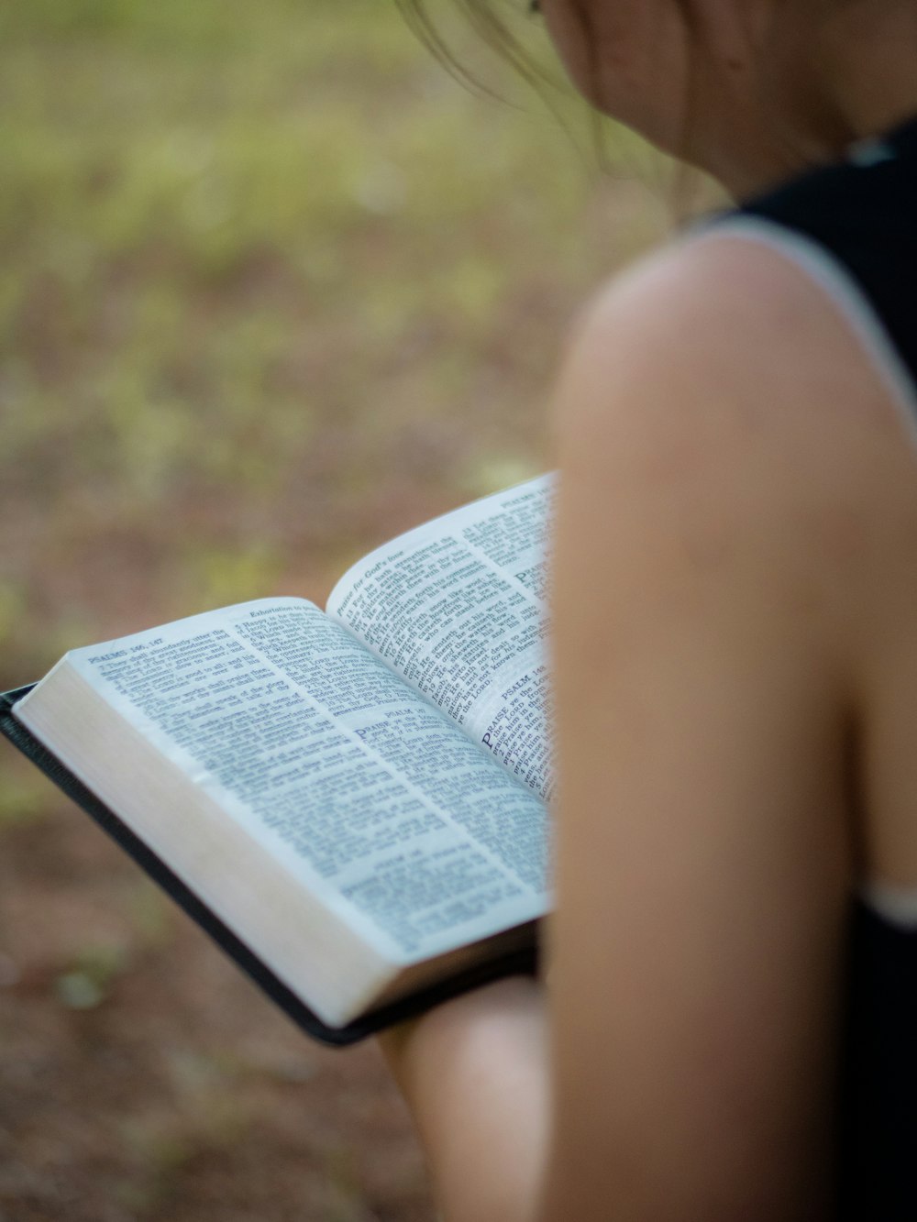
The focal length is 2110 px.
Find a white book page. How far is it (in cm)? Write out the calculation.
Location: (333, 771)
Edges: (135, 635), (538, 914)
Size in the image = √((538 − 135)² + (914 − 635)²) = 490 px
Real size ≈ 17.0 cm
Distance from the camera = focal length × real size ÷ size in the image = 2110 × 17.0 ÷ 490 = 73.2 cm
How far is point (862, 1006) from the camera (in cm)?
58.2
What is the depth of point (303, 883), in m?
0.672
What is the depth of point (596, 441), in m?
0.542
